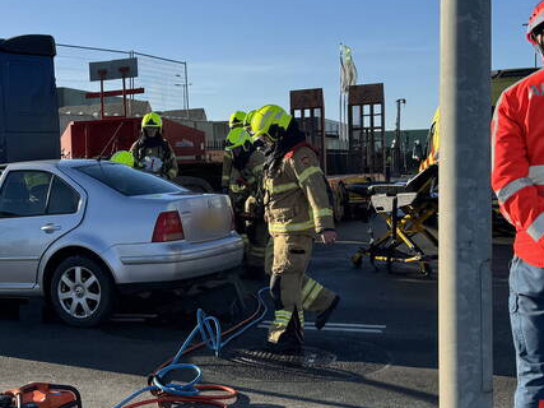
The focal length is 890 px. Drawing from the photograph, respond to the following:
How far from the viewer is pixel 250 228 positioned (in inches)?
463

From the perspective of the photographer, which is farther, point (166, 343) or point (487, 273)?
point (166, 343)

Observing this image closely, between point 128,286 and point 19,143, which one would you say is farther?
point 19,143

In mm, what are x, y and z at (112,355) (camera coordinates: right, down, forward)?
(-1263, 1201, 6935)

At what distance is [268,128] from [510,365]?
7.98 feet

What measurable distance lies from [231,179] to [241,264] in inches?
144

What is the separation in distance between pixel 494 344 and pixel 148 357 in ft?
8.84

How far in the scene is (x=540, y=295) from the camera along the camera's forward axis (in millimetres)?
3565

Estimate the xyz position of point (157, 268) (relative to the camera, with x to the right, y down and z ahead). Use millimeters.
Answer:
(-980, 550, 7507)

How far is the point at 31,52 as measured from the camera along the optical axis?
35.0 feet

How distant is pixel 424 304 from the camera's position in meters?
9.34

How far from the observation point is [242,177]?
38.5 feet

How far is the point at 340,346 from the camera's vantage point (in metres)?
7.30

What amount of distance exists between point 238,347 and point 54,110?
521 cm

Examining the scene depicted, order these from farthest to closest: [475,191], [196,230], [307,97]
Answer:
[307,97]
[196,230]
[475,191]

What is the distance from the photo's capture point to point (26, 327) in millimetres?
8016

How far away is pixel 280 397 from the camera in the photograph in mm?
5828

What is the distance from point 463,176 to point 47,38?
869cm

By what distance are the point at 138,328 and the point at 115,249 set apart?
2.76 feet

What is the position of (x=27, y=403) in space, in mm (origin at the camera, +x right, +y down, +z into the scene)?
(-1092, 895, 3861)

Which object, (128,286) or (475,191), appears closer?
(475,191)

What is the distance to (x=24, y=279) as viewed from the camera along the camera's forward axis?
314 inches

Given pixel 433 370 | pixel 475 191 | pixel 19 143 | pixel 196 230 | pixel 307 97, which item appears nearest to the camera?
pixel 475 191
